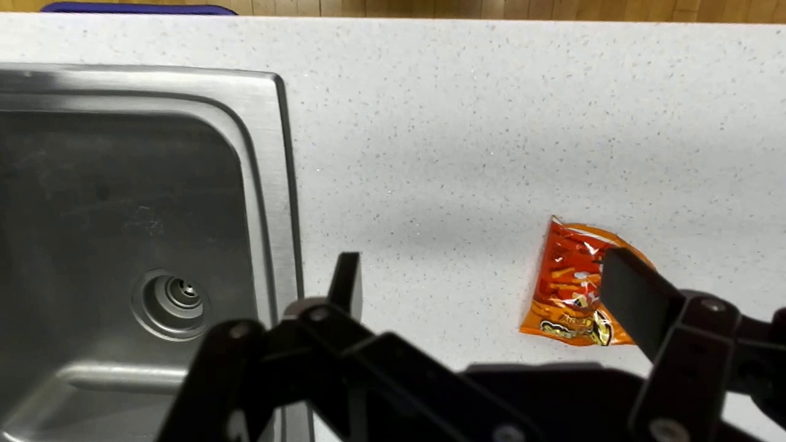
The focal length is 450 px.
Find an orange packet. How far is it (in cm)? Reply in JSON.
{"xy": [568, 317], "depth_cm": 38.8}
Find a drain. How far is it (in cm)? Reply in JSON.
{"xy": [170, 306], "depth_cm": 66.0}
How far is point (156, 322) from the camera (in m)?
0.642
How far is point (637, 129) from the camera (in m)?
0.367
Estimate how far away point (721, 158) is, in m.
0.371
